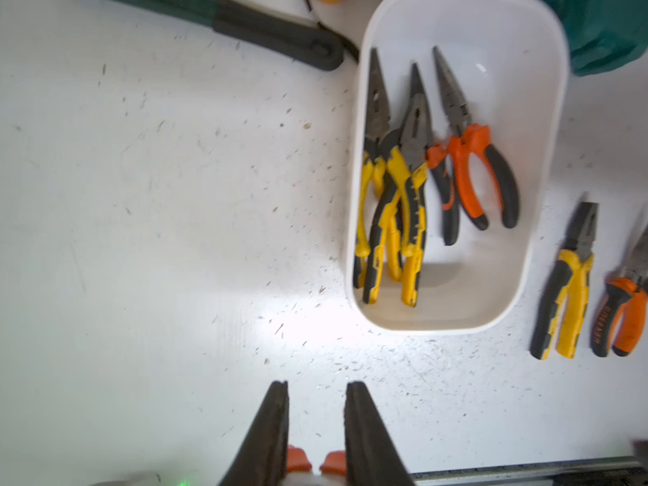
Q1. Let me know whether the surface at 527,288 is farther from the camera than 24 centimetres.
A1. Yes

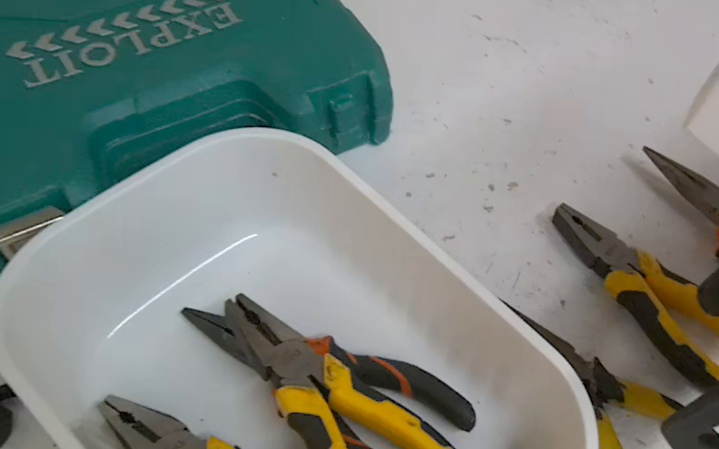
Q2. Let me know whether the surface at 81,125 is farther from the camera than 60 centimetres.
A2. No

